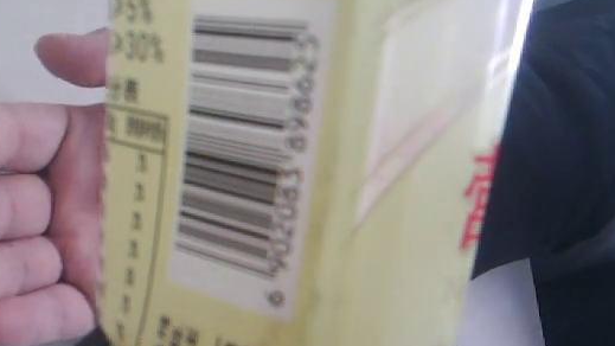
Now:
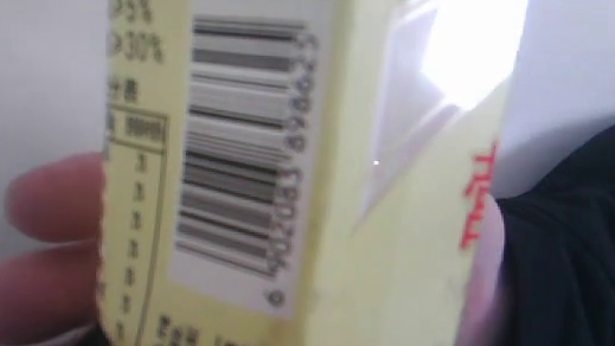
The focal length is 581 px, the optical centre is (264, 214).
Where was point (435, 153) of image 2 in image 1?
moved
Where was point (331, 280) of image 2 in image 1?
moved
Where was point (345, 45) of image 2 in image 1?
moved
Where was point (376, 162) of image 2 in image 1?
moved
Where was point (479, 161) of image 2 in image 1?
moved
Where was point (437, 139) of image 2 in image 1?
moved
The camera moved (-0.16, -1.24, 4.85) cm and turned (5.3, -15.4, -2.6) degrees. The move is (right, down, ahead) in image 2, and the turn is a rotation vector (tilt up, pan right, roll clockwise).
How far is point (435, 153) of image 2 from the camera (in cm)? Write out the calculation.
Match in image 1: it moved, so can't triangulate
Estimated depth ≈ 7.1 cm
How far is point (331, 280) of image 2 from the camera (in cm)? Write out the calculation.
Match in image 1: it moved, so can't triangulate
Estimated depth ≈ 6.7 cm
